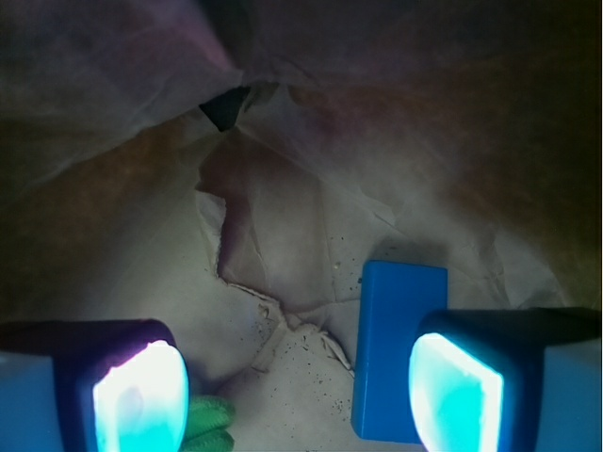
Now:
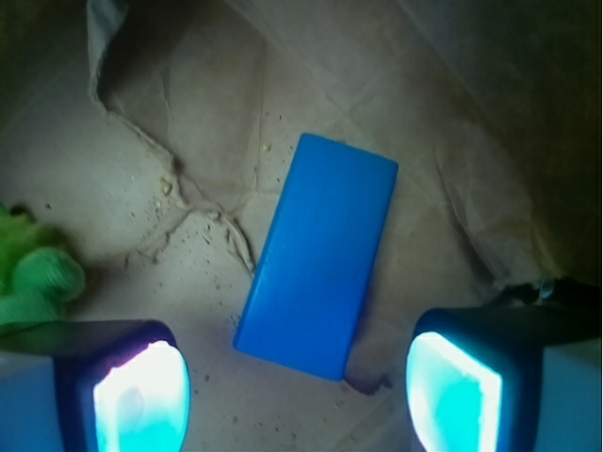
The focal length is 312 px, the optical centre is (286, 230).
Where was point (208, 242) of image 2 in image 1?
[306, 349]
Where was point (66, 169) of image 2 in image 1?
[180, 308]
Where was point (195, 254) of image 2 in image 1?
[297, 362]
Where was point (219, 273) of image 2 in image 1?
[319, 374]
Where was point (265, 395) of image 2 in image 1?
out of view
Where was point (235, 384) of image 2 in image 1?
out of view
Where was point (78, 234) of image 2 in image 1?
[202, 360]
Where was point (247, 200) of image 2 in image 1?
[330, 311]
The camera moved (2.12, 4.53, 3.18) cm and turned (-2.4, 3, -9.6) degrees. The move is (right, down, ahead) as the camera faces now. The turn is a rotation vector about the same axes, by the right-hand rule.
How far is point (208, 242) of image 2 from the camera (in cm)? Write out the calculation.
Match in image 1: (306, 349)
Lens distortion: small
Corrected for the turn = (306, 349) rotated by (2.4, -3, 9.6) degrees = (271, 335)
Shift in y = 335 - 242 = 93 px
Pixels from centre = 335 - 230 = 105 px
Depth = (focal length · move down - pixels from centre · move ahead) / shift = (312 · 4.53 - 105 · 3.18) / 93 = (1413.36 - 333.9) / 93 = 1079.46 / 93 = 11.6 cm
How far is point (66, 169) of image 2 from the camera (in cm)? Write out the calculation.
Match in image 1: (180, 308)
Lens distortion: too large to triangulate
Depth ≈ 11.5 cm
